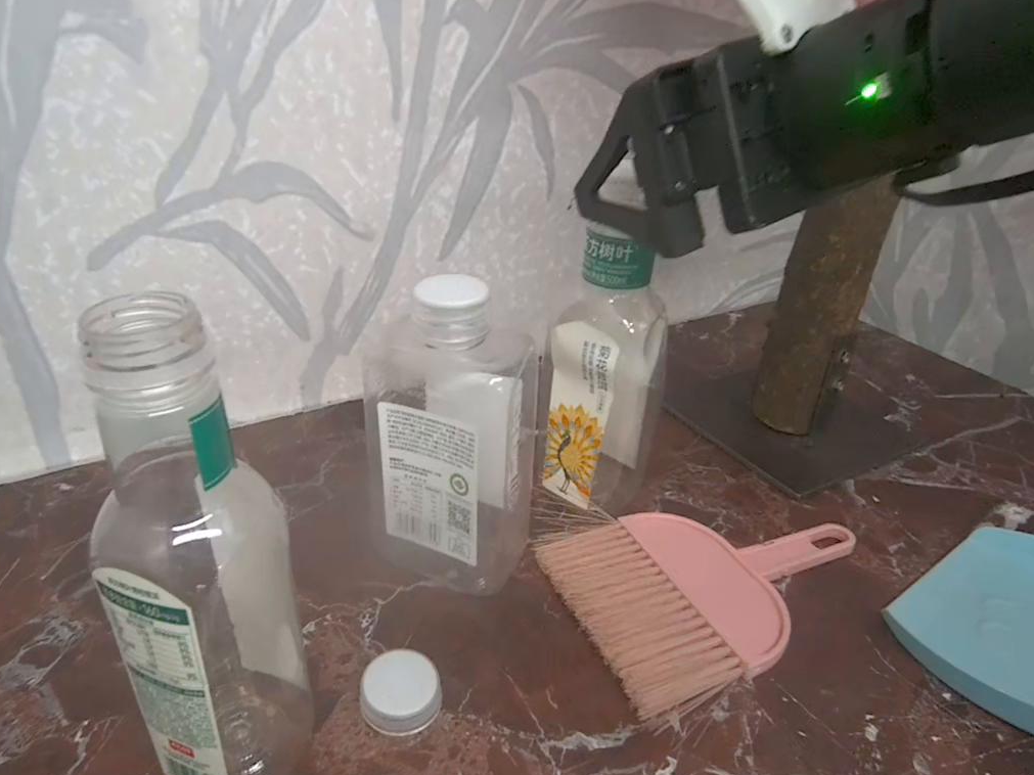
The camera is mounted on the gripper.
### Should a planner that only sees the right half of the picture be able to grasp the round open bottle seen at <197, 564>?
No

### Horizontally in the camera view, the space between the squarer bottle seen at <448, 469> and the round open bottle seen at <197, 564> lies on which side of the round open bottle seen at <197, 564>, left or right?
Right

### If rows were numbered upward starting from the bottom edge, which of the loose white cap seen at <399, 692> or the round open bottle seen at <197, 564> would be in a lower-numbered row?
The loose white cap

